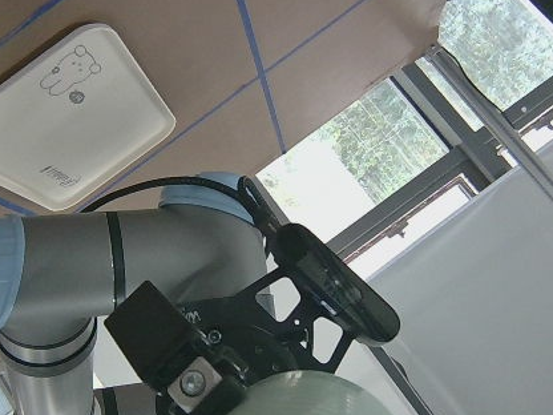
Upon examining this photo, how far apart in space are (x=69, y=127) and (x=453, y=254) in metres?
1.91

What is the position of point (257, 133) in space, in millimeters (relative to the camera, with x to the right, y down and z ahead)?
(-36, -136, 1153)

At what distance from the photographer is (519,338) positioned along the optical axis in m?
2.31

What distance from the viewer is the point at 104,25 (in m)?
0.64

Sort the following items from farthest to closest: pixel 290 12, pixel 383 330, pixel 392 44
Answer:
pixel 392 44 > pixel 290 12 > pixel 383 330

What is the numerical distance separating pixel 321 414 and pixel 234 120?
0.91 meters

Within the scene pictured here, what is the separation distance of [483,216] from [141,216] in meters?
2.16

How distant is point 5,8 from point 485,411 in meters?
2.22

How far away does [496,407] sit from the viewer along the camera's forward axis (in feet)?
7.49

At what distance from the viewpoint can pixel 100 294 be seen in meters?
0.42

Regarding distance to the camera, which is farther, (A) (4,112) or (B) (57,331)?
(A) (4,112)

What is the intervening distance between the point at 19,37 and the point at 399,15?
710 millimetres

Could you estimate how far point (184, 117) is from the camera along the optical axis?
927mm

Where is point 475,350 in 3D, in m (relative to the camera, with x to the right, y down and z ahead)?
(0.750, 0.540, 2.325)

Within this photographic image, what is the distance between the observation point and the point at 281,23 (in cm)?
87.4

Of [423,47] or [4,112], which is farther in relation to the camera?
[423,47]

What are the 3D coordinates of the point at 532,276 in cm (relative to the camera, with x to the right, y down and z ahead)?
(96.1, 25.9, 234.3)

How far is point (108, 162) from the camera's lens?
0.89m

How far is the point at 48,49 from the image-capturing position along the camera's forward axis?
0.62 m

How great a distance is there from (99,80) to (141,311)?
0.53m

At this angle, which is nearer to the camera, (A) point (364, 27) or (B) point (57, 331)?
(B) point (57, 331)

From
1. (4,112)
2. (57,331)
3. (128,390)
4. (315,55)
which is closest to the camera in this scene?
(57,331)

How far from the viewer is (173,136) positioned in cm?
95.3
